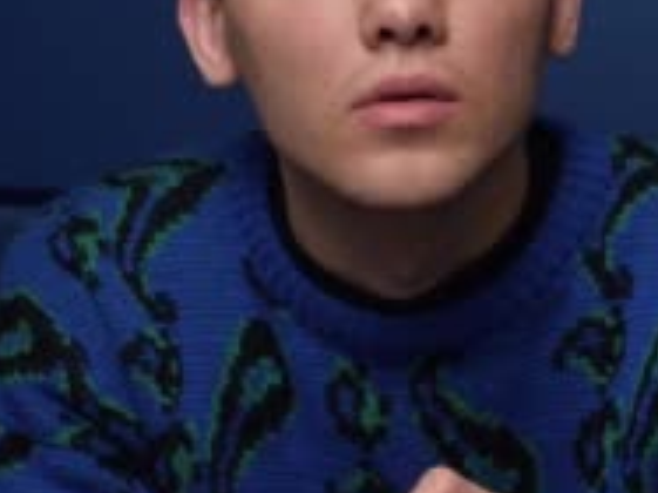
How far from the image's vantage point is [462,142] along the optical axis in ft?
3.27

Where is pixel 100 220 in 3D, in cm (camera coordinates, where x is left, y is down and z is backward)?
(14, -2, -120)

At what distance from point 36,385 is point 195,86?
1.41m

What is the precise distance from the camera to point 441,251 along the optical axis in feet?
3.63

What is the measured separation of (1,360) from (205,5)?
0.77 ft

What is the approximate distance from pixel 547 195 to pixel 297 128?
18 cm

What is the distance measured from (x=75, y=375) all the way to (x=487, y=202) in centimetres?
25

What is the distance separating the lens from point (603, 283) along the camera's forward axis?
111 centimetres

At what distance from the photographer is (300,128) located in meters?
1.03

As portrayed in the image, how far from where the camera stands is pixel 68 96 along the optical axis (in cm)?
258

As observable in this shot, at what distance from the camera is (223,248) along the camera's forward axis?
3.81 ft

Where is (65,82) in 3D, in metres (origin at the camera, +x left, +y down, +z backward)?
(0.34, -0.21, -2.58)

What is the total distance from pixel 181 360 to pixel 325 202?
127 millimetres

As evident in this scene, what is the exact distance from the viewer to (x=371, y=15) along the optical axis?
1002mm

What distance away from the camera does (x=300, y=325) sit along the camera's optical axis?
1124 mm

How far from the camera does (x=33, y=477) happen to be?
111cm

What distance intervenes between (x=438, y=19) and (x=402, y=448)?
26 cm

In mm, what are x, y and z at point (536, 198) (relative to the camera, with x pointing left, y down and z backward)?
(-118, -27, -1138)
